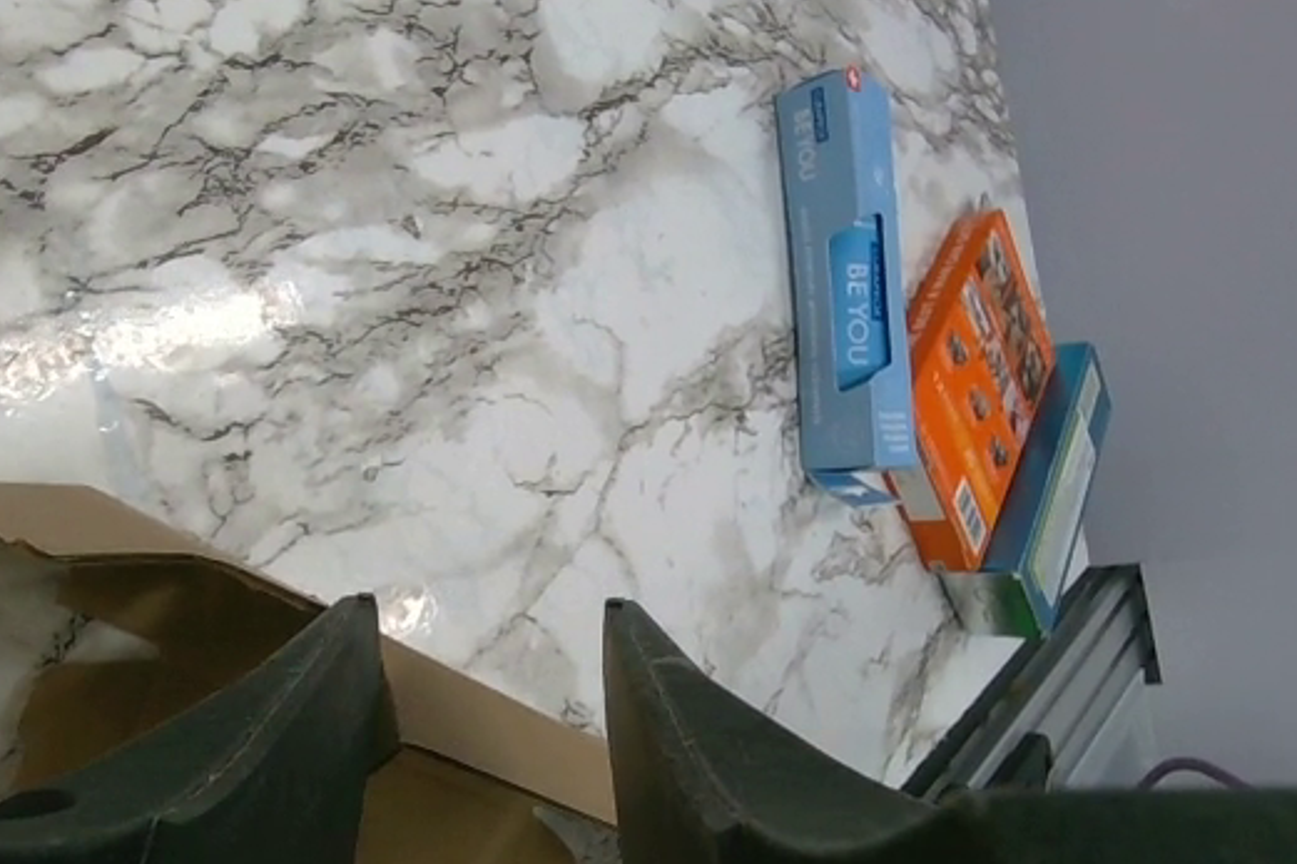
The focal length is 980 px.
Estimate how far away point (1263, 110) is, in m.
0.539
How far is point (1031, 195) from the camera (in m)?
0.630
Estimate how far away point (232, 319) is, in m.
0.228
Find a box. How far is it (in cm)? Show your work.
Position in the image: (835, 118)
Edges: (831, 74), (861, 504)
Size in the image = √((861 - 831)² + (504 - 74)²) = 431 px
Physical size ≈ 17.2 cm
Distance = focal length × physical size / size in the image = 980 × 17.2 / 431 = 39.1 cm
